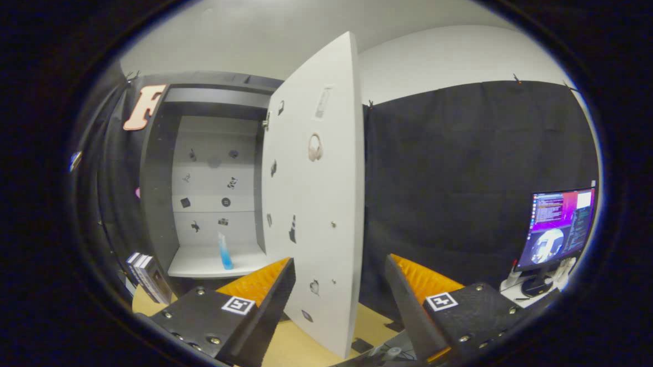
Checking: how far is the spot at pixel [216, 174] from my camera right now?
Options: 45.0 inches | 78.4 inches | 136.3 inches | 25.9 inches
25.9 inches
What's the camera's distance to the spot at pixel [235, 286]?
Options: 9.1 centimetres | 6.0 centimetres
9.1 centimetres
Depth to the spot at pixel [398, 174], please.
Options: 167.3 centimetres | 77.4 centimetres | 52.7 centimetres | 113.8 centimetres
113.8 centimetres
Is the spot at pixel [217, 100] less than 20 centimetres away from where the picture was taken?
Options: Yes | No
No
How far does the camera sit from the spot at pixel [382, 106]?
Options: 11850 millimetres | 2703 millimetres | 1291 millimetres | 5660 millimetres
1291 millimetres
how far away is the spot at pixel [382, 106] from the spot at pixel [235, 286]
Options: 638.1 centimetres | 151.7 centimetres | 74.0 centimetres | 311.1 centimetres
151.7 centimetres
